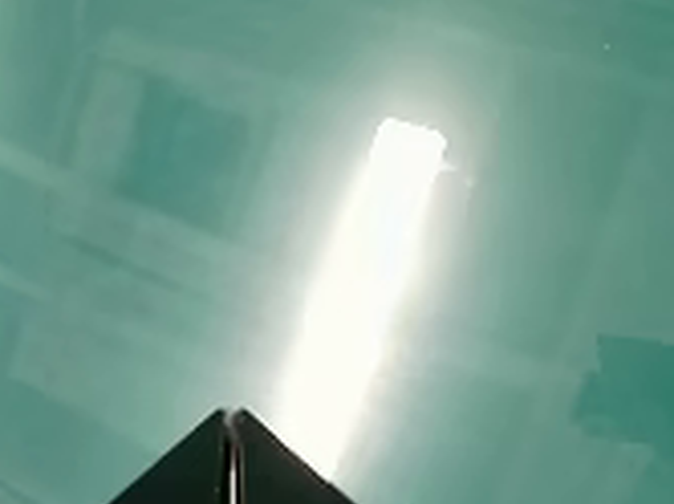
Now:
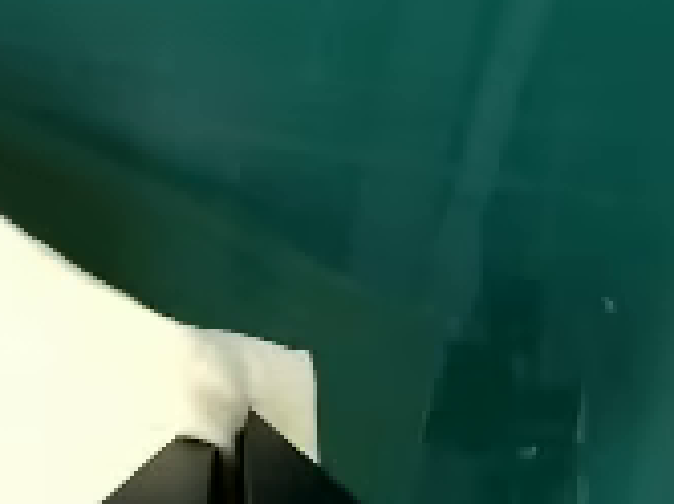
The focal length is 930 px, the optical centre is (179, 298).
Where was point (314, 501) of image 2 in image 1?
on the gripper
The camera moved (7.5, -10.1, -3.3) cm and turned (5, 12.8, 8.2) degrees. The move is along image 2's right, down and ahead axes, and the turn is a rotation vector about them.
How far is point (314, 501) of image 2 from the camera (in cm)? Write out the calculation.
Same point in image 1: it moves with the camera, so can't triangulate
Depth by eye ≈ 12.6 cm
